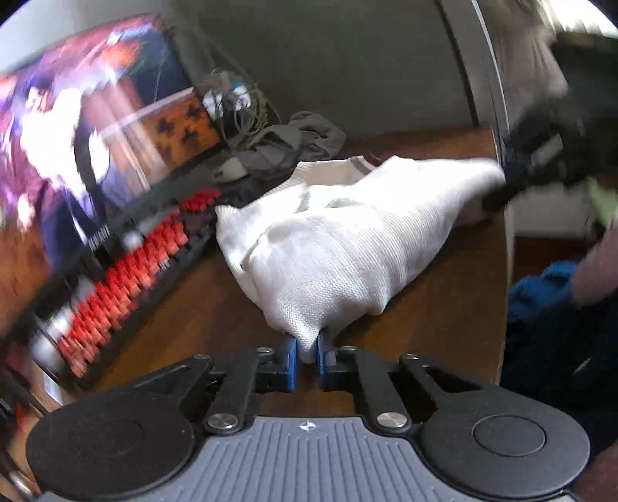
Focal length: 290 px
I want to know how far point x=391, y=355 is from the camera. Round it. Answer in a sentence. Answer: The range from the camera to point x=391, y=355 is 6 in.
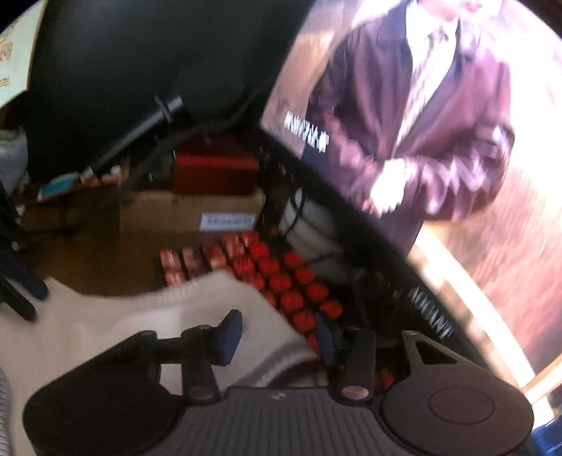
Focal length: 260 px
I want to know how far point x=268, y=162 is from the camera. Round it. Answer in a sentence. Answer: The range from the camera to point x=268, y=162 is 11 in.
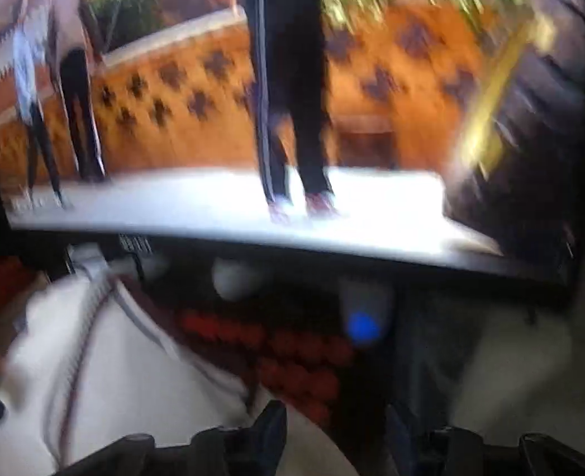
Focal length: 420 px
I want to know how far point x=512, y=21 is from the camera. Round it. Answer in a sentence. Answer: The range from the camera to point x=512, y=21 is 5 in.
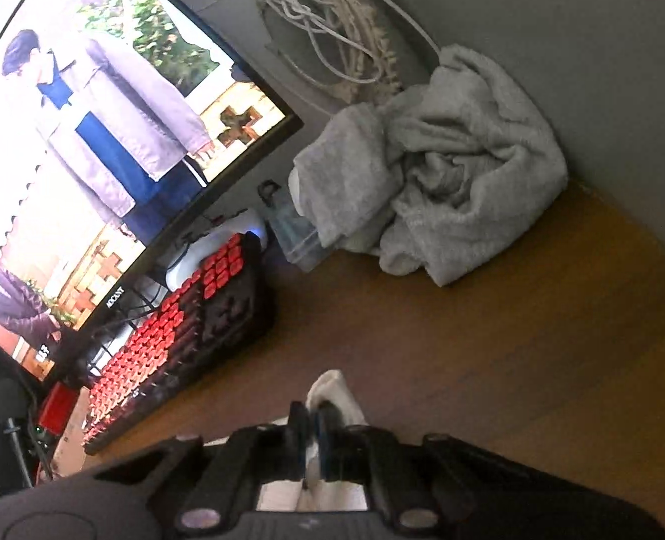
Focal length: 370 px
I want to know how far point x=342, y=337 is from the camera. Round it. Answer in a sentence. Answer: The range from the camera to point x=342, y=337 is 9 in.
